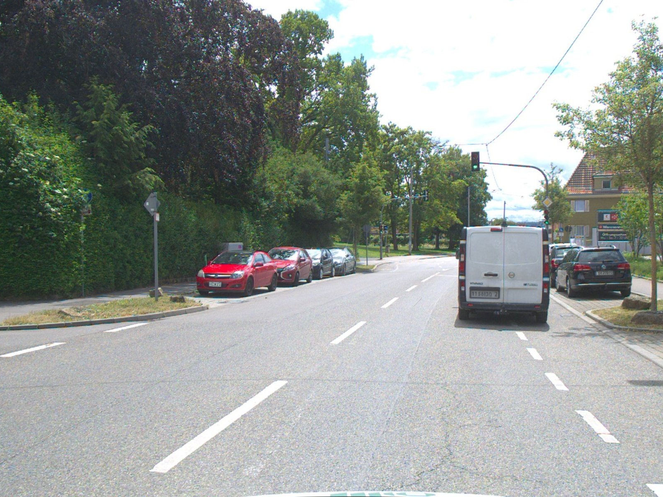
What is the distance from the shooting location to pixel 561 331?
12.5 m

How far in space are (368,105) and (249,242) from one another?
2942cm

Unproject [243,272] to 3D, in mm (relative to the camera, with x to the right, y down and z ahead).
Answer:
(-2816, 727, 21382)

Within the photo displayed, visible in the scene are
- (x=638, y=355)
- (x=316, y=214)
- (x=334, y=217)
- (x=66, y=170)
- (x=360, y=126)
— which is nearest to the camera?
(x=638, y=355)

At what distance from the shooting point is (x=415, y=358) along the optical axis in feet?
30.4

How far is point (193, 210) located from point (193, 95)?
4722mm

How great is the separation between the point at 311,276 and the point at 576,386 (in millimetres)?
22160

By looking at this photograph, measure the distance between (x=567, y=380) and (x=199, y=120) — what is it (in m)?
21.0

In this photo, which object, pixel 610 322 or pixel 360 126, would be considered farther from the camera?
pixel 360 126

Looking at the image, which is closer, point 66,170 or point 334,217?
point 66,170

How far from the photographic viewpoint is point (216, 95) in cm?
2487

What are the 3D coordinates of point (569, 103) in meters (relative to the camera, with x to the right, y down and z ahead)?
(4.94, -2.87, 13.77)

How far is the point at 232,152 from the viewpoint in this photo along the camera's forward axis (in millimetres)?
30958

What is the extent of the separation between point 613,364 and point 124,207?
57.2ft

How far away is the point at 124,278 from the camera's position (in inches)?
873

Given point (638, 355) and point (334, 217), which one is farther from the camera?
point (334, 217)

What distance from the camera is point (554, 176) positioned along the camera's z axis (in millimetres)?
38838

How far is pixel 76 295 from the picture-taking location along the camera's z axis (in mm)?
19678

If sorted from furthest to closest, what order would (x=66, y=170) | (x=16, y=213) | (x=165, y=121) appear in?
(x=165, y=121) → (x=66, y=170) → (x=16, y=213)

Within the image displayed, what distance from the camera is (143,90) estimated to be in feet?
76.6

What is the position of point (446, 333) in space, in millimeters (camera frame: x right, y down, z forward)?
(2054, 1441, 11853)

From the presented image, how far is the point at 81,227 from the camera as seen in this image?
19.7 metres

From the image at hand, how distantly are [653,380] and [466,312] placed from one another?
239 inches
